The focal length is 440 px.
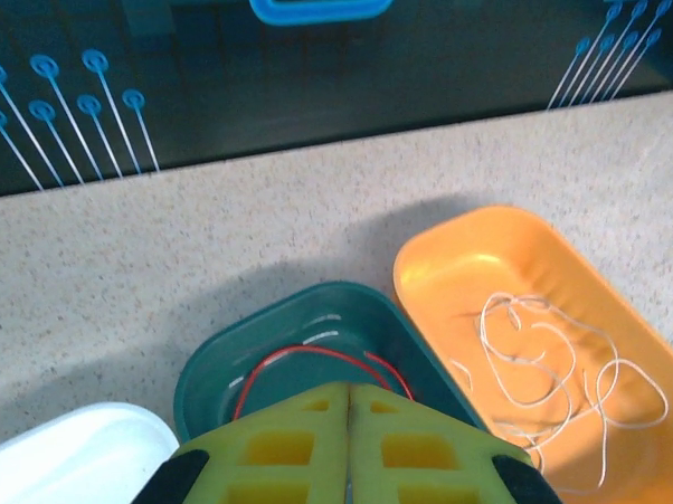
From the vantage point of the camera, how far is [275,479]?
0.06 m

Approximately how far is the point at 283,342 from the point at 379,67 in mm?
291

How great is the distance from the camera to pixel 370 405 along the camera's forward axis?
0.259 ft

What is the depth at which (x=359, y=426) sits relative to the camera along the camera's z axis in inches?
2.79

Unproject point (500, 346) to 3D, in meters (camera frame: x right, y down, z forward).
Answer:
(0.140, 0.081, 0.369)

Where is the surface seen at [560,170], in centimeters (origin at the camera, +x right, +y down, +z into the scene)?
(26.5, -9.7, 50.7)

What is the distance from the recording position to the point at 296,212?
0.44 metres

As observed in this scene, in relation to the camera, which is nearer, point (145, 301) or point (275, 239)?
point (145, 301)

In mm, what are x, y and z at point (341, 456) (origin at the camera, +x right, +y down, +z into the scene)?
(1, 29, 63)

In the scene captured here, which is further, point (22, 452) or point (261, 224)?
point (261, 224)

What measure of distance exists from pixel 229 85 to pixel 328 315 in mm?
234

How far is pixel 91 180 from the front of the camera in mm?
440

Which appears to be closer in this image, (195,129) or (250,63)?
(250,63)

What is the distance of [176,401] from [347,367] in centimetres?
13.6

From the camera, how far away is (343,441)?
0.217ft

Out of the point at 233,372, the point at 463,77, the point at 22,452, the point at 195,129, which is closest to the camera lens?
the point at 22,452

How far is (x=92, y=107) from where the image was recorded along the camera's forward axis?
14.96 inches

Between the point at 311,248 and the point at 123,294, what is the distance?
169mm

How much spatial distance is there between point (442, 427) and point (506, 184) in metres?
0.46

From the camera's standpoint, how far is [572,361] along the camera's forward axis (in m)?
0.36

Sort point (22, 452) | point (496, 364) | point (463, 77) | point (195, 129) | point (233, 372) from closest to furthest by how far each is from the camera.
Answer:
point (22, 452)
point (233, 372)
point (496, 364)
point (195, 129)
point (463, 77)

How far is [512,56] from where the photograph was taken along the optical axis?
0.48 m

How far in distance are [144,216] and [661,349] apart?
1.481 feet
